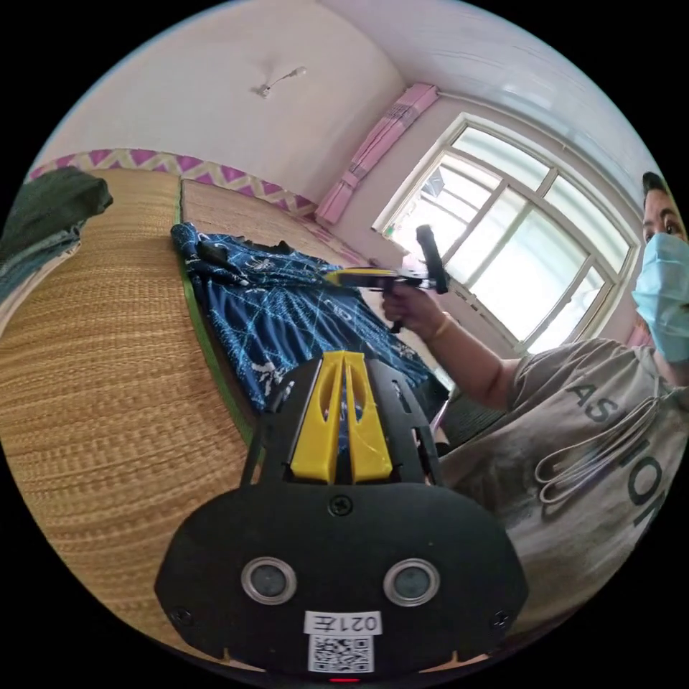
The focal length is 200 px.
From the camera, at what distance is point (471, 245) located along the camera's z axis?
139.4cm

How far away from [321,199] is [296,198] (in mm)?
323

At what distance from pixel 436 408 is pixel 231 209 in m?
1.239

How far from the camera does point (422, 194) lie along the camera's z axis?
1569 mm

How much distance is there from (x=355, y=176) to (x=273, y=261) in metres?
1.872

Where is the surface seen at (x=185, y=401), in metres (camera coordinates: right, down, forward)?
(-0.169, 0.053, 0.167)

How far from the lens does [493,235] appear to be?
1.276 m

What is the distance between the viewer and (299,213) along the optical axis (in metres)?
1.875

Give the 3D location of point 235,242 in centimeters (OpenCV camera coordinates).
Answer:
(-33.2, -32.0, 49.4)

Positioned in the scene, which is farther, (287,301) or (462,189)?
(462,189)

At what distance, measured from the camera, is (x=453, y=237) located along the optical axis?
58.89 inches

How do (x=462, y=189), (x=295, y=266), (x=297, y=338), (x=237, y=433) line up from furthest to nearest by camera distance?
(x=462, y=189)
(x=295, y=266)
(x=297, y=338)
(x=237, y=433)

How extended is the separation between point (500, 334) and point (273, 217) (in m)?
1.844

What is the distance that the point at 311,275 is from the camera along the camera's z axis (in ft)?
1.716

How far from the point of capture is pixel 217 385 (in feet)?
0.675

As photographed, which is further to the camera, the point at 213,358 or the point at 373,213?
the point at 373,213

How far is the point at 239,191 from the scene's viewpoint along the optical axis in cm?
130.5

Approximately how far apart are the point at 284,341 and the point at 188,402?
192 millimetres

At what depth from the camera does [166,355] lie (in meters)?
0.182

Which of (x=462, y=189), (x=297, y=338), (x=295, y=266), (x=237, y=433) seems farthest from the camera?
(x=462, y=189)

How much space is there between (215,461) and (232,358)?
0.409 ft

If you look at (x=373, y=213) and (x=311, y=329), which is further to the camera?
(x=373, y=213)

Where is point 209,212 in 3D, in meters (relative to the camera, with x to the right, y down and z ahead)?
(-0.565, -0.565, 0.599)
